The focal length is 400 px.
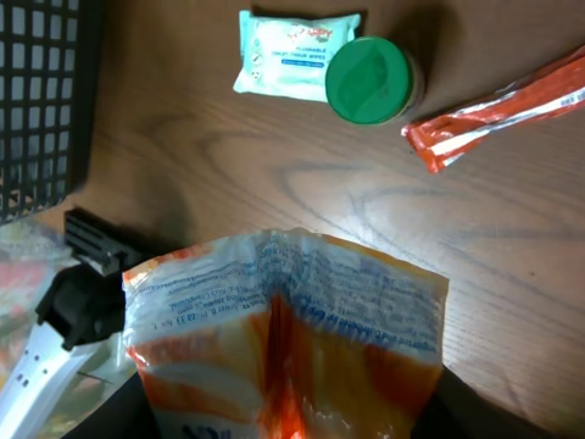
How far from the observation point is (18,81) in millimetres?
431

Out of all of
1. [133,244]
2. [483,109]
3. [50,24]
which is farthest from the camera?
[133,244]

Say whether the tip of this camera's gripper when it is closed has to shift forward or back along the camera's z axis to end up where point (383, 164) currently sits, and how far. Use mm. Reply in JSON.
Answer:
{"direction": "forward", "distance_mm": 302}

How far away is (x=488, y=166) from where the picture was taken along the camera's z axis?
0.356 metres

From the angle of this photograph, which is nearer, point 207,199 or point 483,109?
point 483,109

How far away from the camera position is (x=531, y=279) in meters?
0.362

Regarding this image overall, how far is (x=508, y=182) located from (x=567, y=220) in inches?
2.17

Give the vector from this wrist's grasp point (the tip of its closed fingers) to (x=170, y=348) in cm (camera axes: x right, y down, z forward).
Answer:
(-1.8, -1.2, -2.6)

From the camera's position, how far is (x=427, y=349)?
0.070 m

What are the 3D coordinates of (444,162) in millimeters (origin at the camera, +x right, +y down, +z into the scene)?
(134, -50, 355)

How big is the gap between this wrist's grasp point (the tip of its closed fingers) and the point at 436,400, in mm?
42

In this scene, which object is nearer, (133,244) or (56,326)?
(56,326)

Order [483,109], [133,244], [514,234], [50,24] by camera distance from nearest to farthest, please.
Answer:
[483,109] < [514,234] < [50,24] < [133,244]

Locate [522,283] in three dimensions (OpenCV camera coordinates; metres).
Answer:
(0.210, 0.058, 0.367)

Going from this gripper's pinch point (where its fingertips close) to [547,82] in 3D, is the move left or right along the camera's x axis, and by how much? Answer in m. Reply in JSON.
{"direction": "right", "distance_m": 0.194}

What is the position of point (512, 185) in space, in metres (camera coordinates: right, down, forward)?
(0.193, -0.029, 0.352)

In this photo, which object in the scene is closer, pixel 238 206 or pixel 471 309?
pixel 471 309

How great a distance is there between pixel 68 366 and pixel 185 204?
233mm

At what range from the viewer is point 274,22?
0.390m

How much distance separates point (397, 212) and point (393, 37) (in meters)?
0.166

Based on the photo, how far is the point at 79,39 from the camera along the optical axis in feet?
1.588

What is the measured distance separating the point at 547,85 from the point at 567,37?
49 millimetres

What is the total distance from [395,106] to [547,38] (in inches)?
5.45

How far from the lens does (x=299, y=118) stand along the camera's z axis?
424mm

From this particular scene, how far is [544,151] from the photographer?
336 millimetres

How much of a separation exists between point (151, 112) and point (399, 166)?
326 millimetres

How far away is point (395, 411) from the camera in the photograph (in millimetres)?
68
